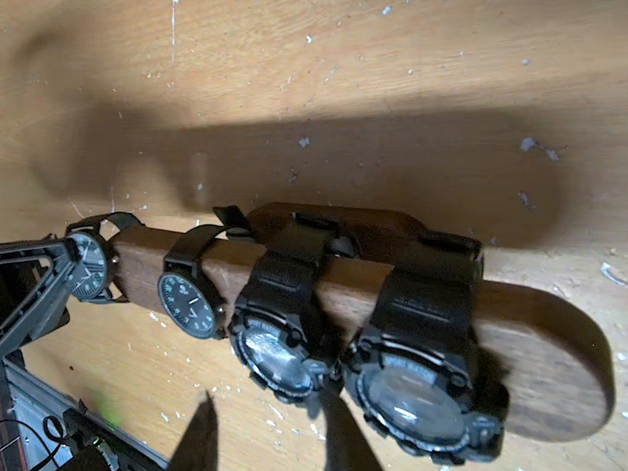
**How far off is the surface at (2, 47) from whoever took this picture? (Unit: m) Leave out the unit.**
0.399

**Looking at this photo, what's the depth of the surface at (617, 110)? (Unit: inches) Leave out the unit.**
6.9

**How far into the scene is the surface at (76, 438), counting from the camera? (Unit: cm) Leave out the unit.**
8.2

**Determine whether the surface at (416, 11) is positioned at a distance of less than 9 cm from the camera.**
no

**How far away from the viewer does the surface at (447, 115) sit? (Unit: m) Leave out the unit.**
0.204

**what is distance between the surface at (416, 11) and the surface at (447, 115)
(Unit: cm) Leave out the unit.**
5.0

